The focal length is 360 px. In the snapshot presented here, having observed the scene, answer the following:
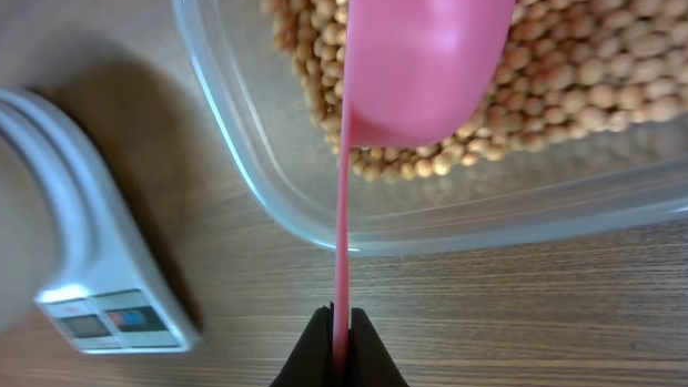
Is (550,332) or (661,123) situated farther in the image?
(550,332)

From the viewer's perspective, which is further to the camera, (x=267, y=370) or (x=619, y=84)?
(x=267, y=370)

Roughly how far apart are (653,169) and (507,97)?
0.159 ft

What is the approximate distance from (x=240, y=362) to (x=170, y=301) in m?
0.069

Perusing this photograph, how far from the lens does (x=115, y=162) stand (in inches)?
9.60

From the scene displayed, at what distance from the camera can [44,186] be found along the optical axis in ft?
0.702

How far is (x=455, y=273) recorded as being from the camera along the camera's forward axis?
0.582 ft

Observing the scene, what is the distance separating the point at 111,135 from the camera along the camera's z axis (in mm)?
237

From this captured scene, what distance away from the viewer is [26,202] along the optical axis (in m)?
0.202

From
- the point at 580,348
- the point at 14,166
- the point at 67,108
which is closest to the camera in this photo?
the point at 580,348

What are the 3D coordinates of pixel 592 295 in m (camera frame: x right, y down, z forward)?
(0.109, 0.045, 0.157)

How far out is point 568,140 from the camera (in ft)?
0.352

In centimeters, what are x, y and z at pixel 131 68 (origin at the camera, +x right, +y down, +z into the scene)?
(-12.6, -7.4, 21.1)

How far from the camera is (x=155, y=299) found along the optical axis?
247 millimetres

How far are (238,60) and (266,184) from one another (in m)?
0.039

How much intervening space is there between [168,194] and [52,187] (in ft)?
0.213

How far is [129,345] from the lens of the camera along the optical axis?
291 mm

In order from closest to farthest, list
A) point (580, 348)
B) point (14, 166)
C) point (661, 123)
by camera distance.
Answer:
point (661, 123), point (580, 348), point (14, 166)

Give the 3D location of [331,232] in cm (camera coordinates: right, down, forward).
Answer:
(-0.4, 1.2, 10.9)

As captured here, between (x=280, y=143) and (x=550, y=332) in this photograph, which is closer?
(x=280, y=143)

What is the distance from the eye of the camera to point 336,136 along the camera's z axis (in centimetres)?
13.4

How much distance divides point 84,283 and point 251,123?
24.4 cm

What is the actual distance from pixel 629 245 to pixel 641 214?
0.270ft
